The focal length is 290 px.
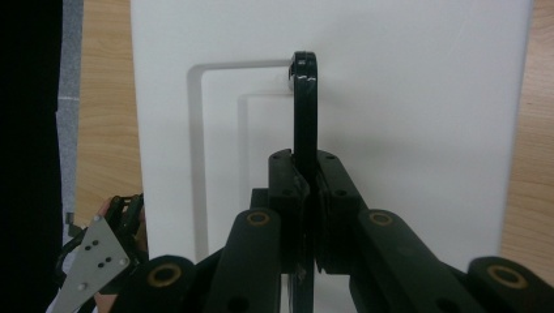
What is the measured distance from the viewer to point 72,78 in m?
1.124

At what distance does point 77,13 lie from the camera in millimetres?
1063

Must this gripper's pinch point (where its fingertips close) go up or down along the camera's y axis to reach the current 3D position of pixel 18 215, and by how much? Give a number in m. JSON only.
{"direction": "down", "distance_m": 0.212}

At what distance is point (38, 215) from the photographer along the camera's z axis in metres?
1.089

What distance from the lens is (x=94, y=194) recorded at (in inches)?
16.90

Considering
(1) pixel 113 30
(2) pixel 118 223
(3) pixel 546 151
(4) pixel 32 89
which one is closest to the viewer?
(3) pixel 546 151

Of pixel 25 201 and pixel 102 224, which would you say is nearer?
pixel 102 224

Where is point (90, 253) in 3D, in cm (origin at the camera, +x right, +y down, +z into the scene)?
(-17.5, 9.2, 26.5)

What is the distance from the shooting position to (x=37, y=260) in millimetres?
1093

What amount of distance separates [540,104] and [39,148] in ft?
4.593

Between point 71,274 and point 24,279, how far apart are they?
3.790 feet

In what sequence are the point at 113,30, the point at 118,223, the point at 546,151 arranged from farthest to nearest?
the point at 113,30 > the point at 118,223 > the point at 546,151

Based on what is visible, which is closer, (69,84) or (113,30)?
(113,30)

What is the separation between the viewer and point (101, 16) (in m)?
0.394

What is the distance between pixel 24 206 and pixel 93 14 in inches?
39.74

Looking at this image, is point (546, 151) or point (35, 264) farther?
point (35, 264)

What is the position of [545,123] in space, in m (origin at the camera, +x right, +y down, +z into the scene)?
(0.238, -0.029, 0.250)

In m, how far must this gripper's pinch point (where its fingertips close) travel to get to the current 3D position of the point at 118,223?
0.299

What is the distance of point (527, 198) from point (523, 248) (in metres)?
0.048

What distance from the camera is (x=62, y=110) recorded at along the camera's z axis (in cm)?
113.3

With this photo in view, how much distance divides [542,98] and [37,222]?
57.57 inches

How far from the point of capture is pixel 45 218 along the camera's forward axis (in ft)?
3.656

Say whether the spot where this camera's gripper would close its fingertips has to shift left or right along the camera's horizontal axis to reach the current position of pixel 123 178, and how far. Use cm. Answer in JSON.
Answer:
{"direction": "left", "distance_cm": 23.0}

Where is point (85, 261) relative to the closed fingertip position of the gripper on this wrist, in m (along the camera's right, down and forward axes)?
(-0.185, 0.091, 0.148)

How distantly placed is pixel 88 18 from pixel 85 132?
16.3 centimetres

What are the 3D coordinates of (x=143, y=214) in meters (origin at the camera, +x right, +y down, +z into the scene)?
(-0.163, 0.072, 0.347)

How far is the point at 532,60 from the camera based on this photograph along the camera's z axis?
0.820 feet
